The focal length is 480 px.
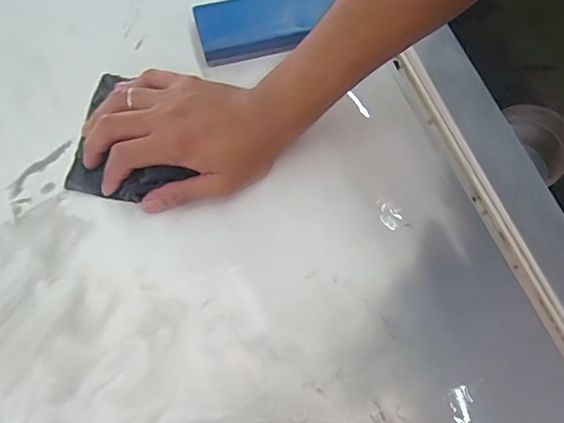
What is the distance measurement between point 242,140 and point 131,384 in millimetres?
209

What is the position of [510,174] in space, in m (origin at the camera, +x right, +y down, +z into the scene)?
(0.216, -0.035, 0.440)

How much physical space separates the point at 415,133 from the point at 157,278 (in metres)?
0.26

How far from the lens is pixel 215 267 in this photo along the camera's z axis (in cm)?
40.3

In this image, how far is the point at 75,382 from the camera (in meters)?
0.39

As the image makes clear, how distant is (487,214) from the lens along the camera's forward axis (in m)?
0.44

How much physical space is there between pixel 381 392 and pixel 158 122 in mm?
275

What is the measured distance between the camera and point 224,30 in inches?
18.42

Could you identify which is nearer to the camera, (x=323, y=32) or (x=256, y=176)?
(x=323, y=32)

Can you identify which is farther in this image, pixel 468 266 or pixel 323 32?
pixel 468 266

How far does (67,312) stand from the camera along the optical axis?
1.330ft

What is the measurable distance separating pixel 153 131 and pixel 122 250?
100mm

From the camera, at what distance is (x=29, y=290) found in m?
0.41

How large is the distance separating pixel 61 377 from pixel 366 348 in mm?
239

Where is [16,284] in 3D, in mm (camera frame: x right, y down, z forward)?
(-212, 62, 418)

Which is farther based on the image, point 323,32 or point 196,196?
point 196,196

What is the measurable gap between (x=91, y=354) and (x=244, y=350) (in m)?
0.12

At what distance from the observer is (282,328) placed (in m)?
0.39

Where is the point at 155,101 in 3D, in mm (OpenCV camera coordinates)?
(-98, -85, 413)

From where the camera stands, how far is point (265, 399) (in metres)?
0.37

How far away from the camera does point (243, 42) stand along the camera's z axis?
0.47 metres
